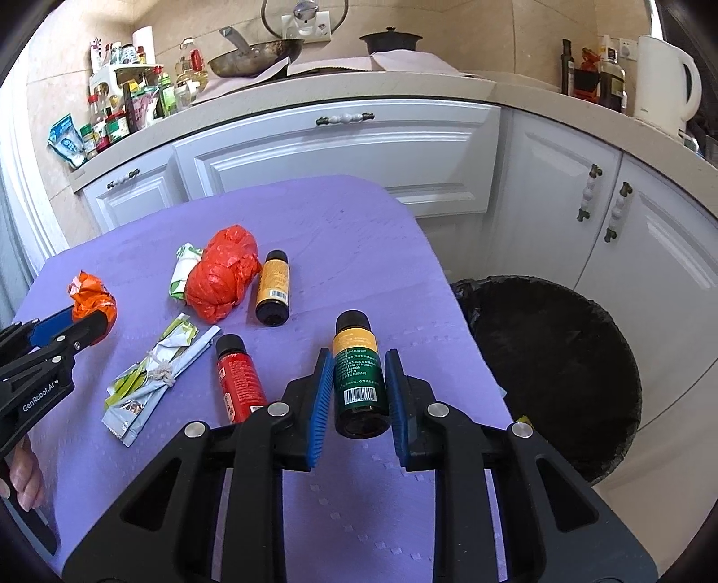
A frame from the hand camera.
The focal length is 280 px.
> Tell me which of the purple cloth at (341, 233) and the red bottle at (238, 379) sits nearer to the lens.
It's the red bottle.
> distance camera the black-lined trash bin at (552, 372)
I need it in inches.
12.0 inches from the camera.
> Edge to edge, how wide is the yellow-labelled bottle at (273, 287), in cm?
Best guess: 2.2 centimetres.
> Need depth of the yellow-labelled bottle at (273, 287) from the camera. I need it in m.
Somewhere near 0.182 metres.
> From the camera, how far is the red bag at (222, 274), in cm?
That's 17.9 centimetres.
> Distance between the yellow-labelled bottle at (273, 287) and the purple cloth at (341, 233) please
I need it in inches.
Around 4.1 inches, point to point.
